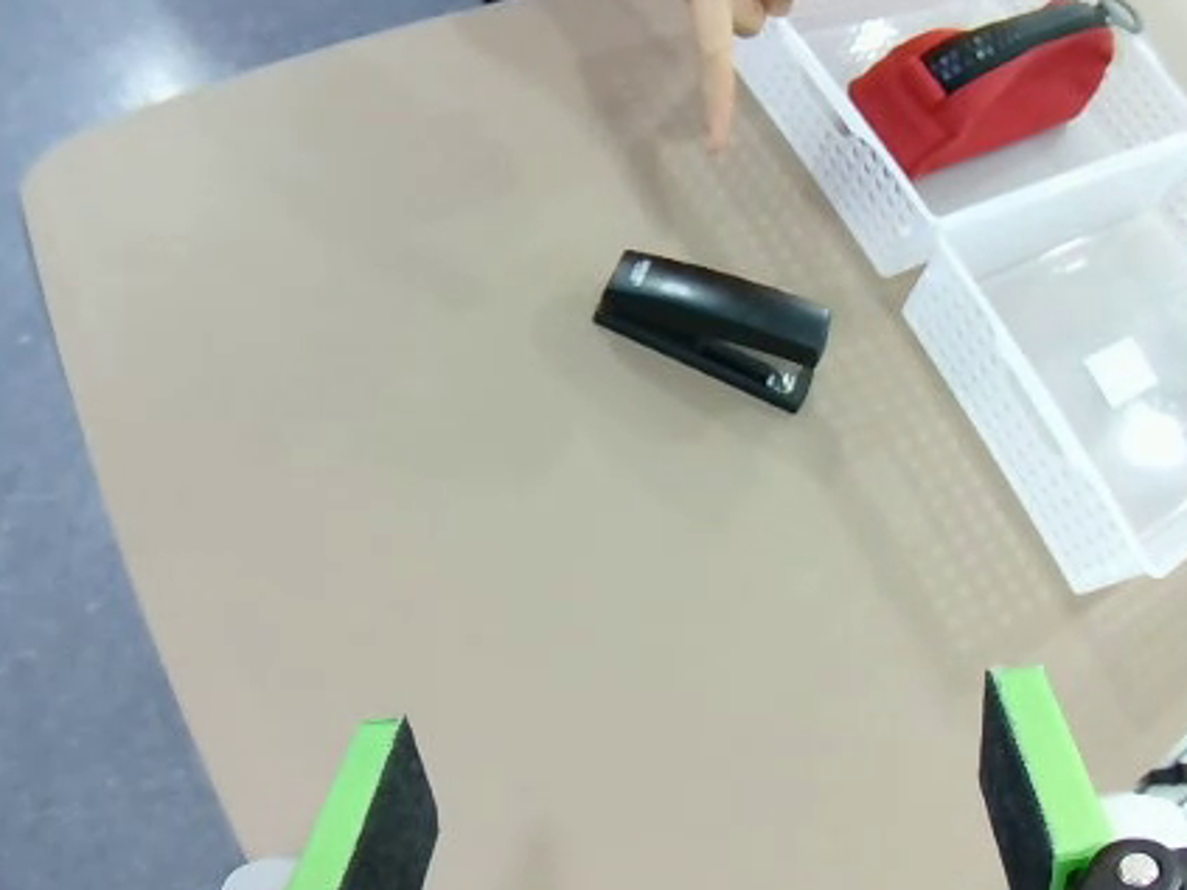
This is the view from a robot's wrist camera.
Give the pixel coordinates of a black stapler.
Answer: 714,329
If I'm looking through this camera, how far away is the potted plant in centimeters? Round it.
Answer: potted plant not visible
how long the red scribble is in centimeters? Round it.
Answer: not in frame
